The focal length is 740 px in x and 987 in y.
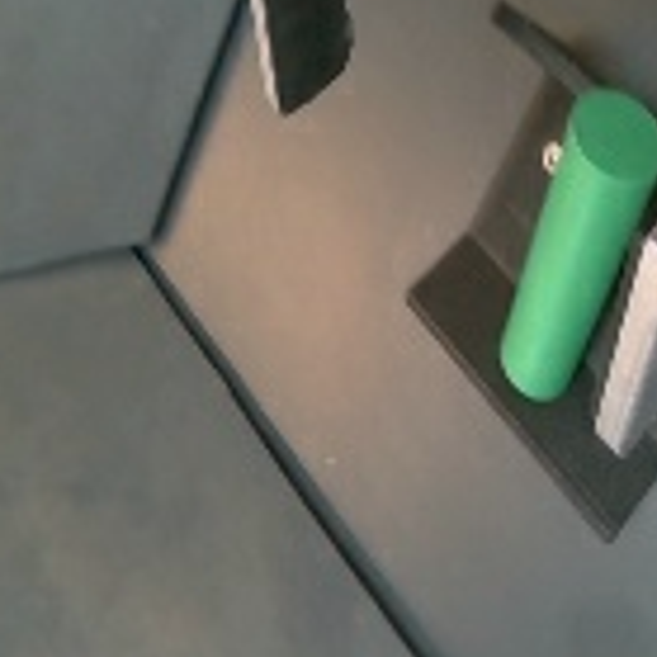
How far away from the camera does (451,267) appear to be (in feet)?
1.10

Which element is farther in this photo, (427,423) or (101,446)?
(101,446)

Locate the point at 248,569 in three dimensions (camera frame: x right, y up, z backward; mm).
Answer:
(-42, -97, -399)

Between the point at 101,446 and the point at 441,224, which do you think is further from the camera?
the point at 101,446

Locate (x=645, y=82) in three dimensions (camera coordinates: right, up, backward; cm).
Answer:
(13.2, 7.7, -29.7)

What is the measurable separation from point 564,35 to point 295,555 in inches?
9.40

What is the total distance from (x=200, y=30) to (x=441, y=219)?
163mm

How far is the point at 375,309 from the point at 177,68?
156mm

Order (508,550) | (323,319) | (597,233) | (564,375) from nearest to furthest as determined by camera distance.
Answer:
1. (597,233)
2. (564,375)
3. (508,550)
4. (323,319)

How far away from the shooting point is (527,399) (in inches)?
12.05

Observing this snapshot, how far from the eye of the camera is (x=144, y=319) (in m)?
0.47

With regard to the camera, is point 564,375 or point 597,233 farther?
point 564,375

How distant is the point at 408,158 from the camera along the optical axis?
0.37 meters

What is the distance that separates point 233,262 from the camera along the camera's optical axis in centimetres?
44.2

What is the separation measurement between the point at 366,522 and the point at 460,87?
0.18m

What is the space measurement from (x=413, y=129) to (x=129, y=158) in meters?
0.18

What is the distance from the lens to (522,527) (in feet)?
1.12

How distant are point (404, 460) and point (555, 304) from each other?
13.6 cm

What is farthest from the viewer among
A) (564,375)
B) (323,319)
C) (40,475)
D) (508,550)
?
(40,475)

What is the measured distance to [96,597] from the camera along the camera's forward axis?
0.40 metres

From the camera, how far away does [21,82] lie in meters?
0.44

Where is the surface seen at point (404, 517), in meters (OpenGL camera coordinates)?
(0.040, -0.074, -0.382)

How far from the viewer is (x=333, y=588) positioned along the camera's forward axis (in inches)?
15.37
